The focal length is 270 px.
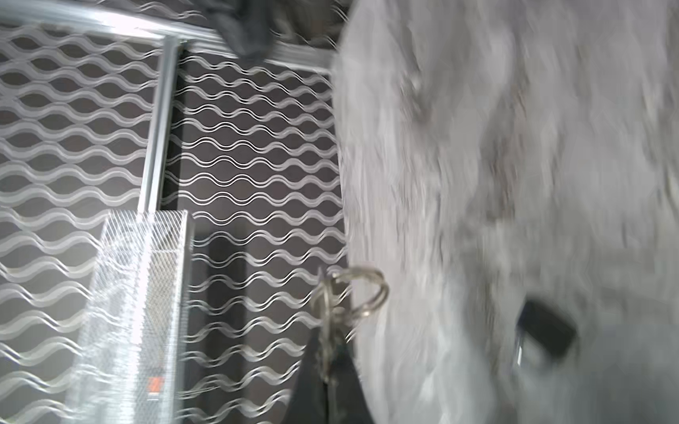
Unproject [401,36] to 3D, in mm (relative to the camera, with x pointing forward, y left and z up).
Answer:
(380, -91, 243)

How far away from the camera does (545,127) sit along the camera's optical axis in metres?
0.204

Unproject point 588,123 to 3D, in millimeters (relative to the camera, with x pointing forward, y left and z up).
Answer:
(180, -165, 56)

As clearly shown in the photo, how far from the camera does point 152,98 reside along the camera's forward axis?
0.564 m

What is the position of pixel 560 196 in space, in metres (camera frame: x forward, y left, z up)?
(0.197, -0.158, 0.012)

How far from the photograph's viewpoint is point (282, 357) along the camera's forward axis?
54.2 centimetres

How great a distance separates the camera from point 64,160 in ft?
1.604

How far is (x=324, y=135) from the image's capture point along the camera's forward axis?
69.4cm

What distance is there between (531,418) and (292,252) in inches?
17.96

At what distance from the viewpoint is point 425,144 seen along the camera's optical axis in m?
0.337

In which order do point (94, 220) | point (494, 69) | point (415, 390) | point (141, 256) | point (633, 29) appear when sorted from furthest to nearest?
point (94, 220) → point (141, 256) → point (415, 390) → point (494, 69) → point (633, 29)

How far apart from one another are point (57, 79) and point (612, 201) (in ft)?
2.838

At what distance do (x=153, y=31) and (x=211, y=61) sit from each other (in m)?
0.131

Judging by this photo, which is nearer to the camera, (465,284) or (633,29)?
(633,29)

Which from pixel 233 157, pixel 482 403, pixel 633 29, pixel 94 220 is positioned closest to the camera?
pixel 633 29

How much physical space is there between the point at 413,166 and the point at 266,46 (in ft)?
1.002

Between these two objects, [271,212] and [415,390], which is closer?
[415,390]

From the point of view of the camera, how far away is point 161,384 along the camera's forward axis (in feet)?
1.187

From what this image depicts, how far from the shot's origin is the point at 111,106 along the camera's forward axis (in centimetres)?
53.5

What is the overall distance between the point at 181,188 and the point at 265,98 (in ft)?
0.968

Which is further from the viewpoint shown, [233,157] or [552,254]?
[233,157]

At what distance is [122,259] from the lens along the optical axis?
17.45 inches

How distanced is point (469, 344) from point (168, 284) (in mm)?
398
